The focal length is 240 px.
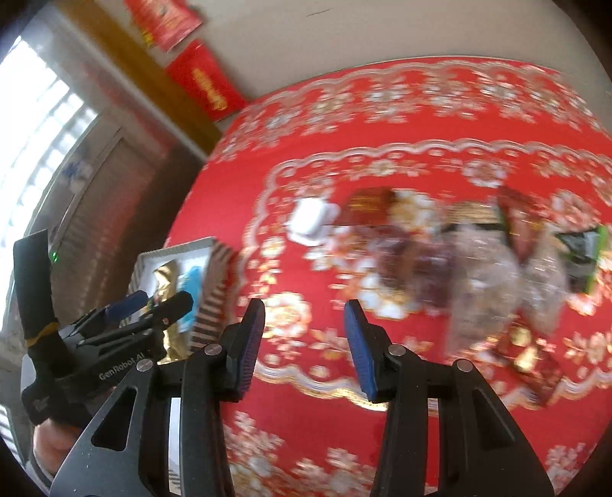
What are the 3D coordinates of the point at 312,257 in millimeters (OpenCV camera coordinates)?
(10, 7, 236)

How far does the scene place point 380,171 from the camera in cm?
24.5

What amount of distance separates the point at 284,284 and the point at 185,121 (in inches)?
25.18

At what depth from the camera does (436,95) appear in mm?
258

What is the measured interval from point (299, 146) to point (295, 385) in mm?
314

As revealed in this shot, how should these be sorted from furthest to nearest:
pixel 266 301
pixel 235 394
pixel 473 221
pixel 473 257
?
pixel 266 301, pixel 473 221, pixel 473 257, pixel 235 394

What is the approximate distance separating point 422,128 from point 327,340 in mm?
273

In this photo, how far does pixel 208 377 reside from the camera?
0.063m

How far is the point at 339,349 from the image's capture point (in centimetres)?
18.4

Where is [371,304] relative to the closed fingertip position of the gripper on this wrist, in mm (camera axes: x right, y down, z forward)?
(57, 9, 60)

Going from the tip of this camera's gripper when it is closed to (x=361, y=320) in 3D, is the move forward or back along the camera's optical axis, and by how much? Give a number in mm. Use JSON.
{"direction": "back", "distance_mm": 32}

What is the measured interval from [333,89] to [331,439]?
0.528m

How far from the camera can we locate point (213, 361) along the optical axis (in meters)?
0.071

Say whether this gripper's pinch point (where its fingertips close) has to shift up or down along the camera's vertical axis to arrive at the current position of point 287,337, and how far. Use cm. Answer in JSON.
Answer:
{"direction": "down", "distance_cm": 4.5}

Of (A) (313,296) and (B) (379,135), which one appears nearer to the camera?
(A) (313,296)

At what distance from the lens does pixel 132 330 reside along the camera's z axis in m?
0.115

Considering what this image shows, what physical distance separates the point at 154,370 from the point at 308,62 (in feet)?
1.976

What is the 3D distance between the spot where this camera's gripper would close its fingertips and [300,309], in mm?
89

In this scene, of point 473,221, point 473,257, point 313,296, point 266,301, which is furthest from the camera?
point 266,301

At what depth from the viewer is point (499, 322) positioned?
4.41 inches

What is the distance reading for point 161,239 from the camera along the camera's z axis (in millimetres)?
593

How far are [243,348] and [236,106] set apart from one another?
2.198 feet

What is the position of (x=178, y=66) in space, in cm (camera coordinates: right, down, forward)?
(-35.1, -51.9, 44.3)

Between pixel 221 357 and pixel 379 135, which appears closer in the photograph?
pixel 221 357

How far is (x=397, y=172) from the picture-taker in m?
0.234

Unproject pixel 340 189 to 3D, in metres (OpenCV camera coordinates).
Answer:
(0.042, -0.069, 0.259)
